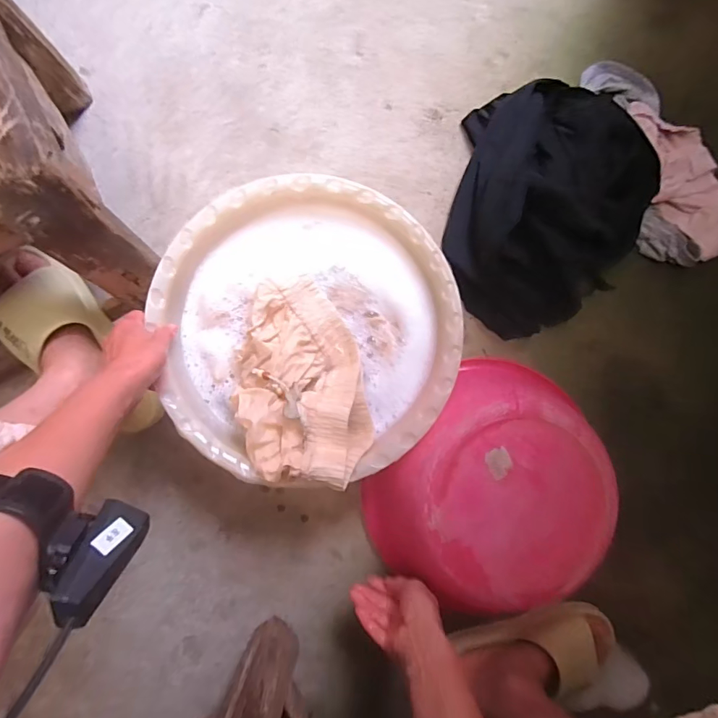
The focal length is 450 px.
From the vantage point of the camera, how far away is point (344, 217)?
0.55 meters

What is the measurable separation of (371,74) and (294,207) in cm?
30.6

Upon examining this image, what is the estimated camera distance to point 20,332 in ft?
1.59

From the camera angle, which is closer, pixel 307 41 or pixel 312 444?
pixel 312 444

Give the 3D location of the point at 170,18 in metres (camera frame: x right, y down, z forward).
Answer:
(-0.280, -0.506, 0.662)

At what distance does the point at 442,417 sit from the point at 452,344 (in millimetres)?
87

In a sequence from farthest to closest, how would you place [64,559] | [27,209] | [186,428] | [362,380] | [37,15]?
[37,15], [362,380], [186,428], [27,209], [64,559]

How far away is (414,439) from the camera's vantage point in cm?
50.9

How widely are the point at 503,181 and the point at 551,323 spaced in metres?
0.21

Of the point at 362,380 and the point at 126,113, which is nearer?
the point at 362,380

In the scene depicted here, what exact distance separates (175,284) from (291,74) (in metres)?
0.39

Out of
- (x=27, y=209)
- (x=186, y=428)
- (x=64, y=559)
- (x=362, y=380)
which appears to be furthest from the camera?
(x=362, y=380)

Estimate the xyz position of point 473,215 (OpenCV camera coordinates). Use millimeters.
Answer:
(165, -207, 641)

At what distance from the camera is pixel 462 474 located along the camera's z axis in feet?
1.68

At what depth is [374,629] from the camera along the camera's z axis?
516mm

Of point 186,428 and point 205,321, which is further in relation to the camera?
point 205,321

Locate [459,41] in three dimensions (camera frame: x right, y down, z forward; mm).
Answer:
(157, -497, 697)

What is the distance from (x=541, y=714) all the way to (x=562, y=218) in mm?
577

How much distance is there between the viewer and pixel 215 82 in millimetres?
658

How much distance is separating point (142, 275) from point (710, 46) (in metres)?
0.98

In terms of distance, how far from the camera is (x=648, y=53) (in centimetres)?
75.0

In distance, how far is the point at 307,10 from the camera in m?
0.68

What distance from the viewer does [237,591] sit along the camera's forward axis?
0.61 metres
